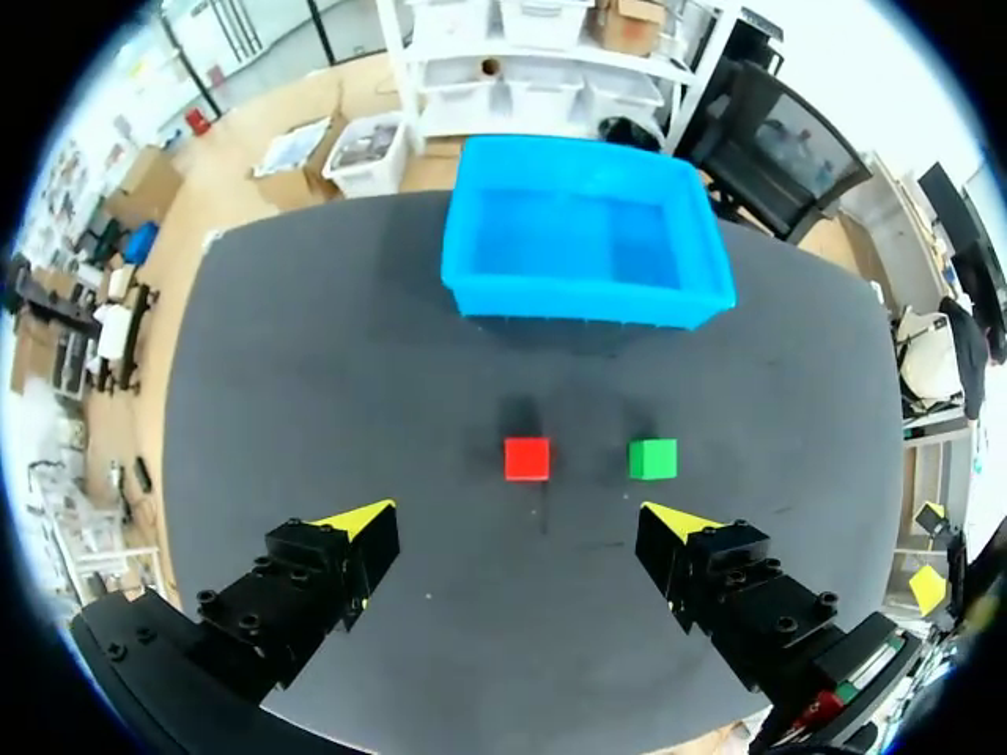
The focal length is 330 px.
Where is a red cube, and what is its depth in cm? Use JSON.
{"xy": [526, 460], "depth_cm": 23.1}
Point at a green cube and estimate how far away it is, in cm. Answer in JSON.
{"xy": [655, 460], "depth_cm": 23.4}
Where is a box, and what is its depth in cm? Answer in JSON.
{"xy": [586, 235], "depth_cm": 30.1}
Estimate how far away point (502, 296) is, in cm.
24.0
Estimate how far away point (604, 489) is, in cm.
25.6
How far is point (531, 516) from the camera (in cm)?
25.0
